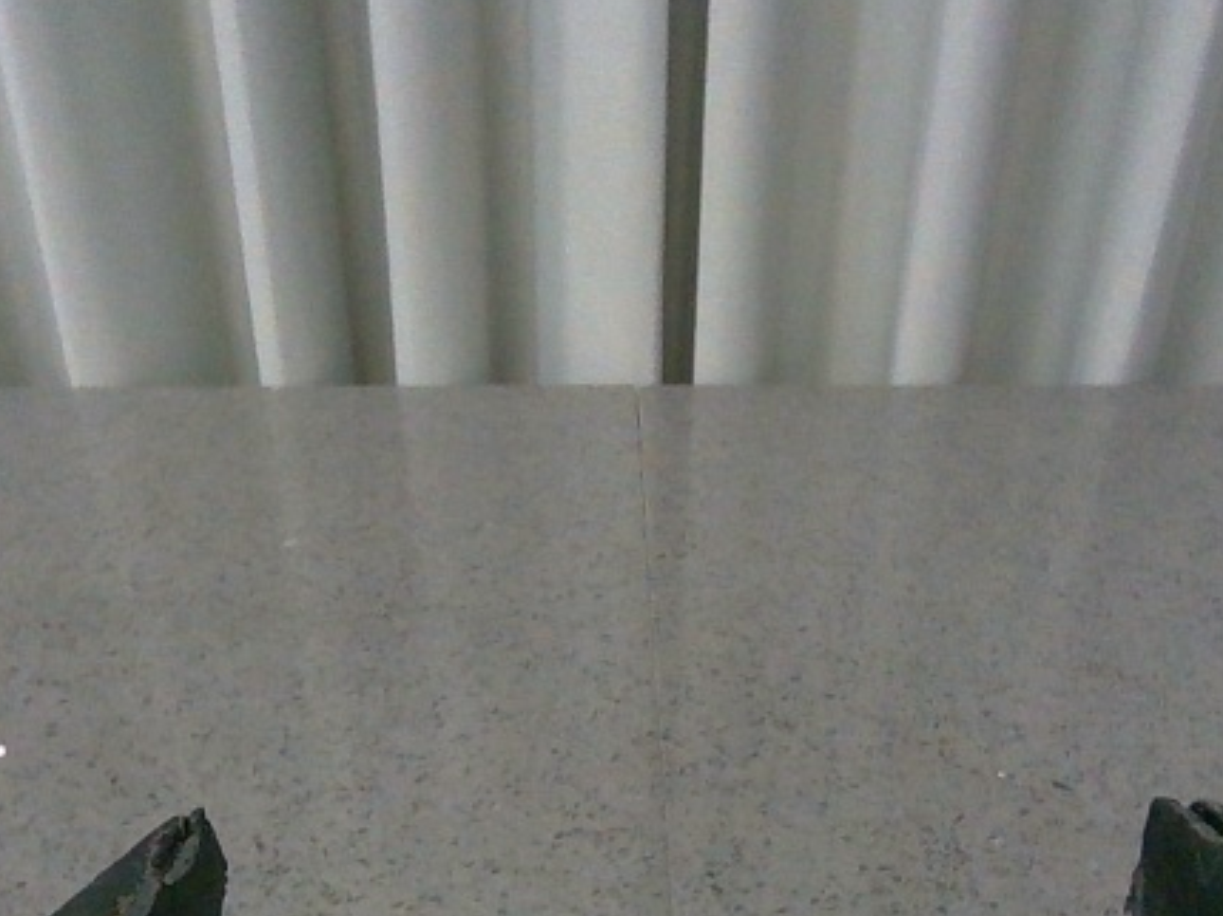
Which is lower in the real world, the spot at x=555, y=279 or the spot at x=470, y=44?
the spot at x=555, y=279
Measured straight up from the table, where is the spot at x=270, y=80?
around 16.2 cm
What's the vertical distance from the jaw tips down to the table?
around 16.4 cm
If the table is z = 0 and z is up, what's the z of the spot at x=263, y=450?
around 0.0 cm
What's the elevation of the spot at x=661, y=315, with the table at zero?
around 3.0 cm
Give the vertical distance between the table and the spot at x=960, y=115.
around 14.5 cm
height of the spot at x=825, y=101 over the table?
around 14.9 cm
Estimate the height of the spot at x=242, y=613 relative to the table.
around 0.0 cm
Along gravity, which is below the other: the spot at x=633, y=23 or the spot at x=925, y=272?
the spot at x=925, y=272
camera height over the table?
around 23.5 cm
